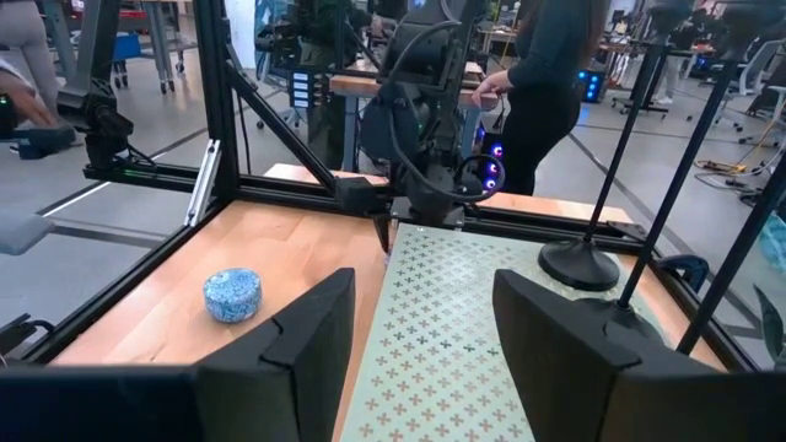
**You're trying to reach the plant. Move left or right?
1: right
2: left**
1

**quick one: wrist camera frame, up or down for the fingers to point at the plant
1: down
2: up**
1

